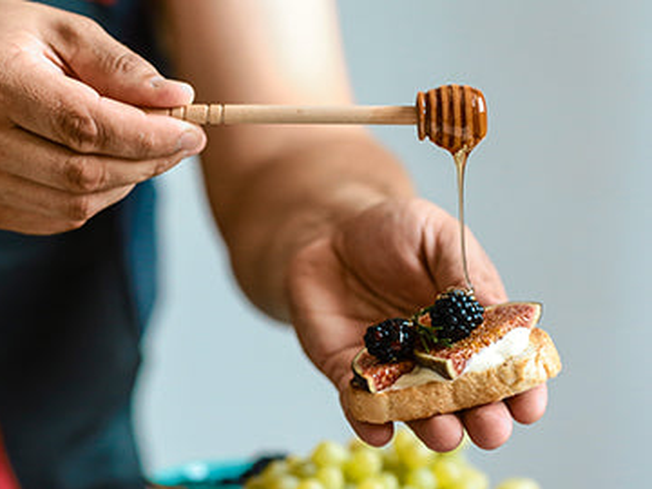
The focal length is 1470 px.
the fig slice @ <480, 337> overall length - 56 mm
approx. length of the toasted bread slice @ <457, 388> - 87 mm
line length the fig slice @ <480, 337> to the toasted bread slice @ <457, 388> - 27 mm
